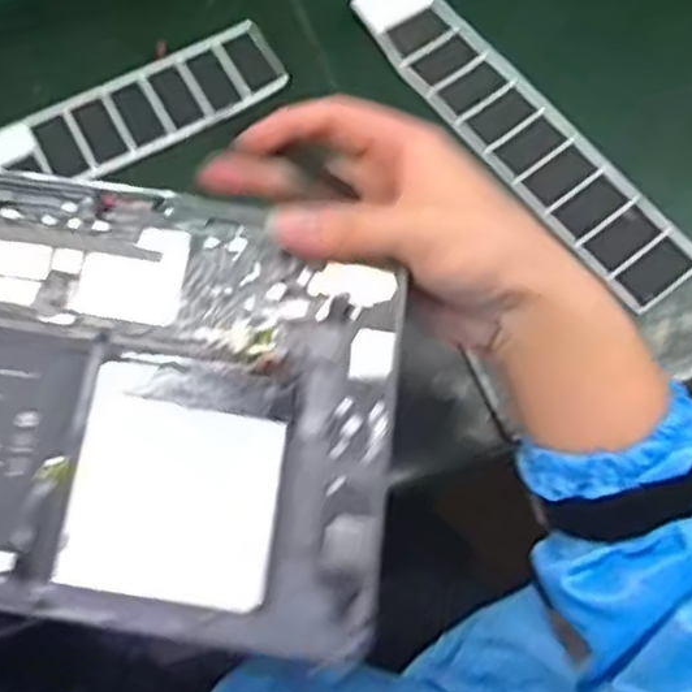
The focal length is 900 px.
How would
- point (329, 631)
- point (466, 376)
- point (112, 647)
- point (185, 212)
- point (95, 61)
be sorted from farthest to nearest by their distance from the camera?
point (112, 647)
point (95, 61)
point (466, 376)
point (185, 212)
point (329, 631)

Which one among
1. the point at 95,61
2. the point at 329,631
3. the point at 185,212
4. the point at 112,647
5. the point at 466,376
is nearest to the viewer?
the point at 329,631

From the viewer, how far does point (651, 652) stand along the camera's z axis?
1.262 ft

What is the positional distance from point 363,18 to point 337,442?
342 millimetres

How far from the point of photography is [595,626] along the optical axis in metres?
0.379

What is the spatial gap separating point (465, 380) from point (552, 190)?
5.55 inches

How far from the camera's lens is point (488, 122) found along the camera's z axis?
1.865 feet

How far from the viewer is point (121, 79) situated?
22.16 inches

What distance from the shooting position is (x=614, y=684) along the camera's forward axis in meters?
0.405

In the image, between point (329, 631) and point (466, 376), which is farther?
point (466, 376)

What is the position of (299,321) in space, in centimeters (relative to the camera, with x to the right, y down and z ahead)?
(-1.9, -1.0, 35.7)

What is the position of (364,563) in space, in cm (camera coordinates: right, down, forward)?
(0.6, 8.0, 33.6)

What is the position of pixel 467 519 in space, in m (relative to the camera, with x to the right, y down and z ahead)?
(0.083, 0.119, 0.634)

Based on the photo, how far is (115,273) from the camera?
1.179 feet

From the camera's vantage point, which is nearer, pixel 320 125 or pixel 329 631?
pixel 329 631

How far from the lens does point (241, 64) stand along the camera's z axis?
1.885 ft

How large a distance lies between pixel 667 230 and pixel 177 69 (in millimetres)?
323

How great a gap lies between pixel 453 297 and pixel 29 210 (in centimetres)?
17.8

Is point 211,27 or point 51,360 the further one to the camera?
point 211,27

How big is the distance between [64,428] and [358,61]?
0.344 meters

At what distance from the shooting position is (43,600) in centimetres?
32.4

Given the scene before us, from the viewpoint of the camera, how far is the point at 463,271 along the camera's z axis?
1.154 ft

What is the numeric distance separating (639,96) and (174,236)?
14.74 inches
